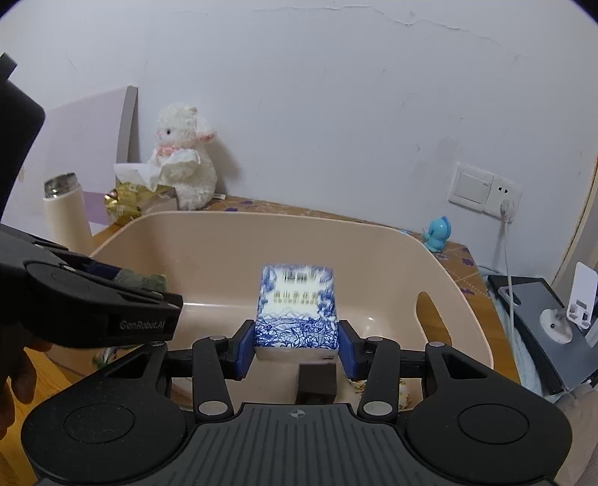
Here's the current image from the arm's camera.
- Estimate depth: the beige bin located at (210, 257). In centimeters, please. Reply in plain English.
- The distance from the camera to the beige bin located at (210, 257) is 29.5cm.
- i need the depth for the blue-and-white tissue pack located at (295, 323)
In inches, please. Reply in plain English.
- Looking through the camera, the blue-and-white tissue pack located at (295, 323) is about 5.3in away.
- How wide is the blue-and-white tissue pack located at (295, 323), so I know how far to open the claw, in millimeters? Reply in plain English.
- The breadth of the blue-and-white tissue pack located at (295, 323) is about 40mm.
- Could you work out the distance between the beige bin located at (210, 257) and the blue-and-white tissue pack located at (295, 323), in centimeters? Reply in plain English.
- The Euclidean distance from the beige bin located at (210, 257) to the blue-and-white tissue pack located at (295, 323) measures 18.9cm.
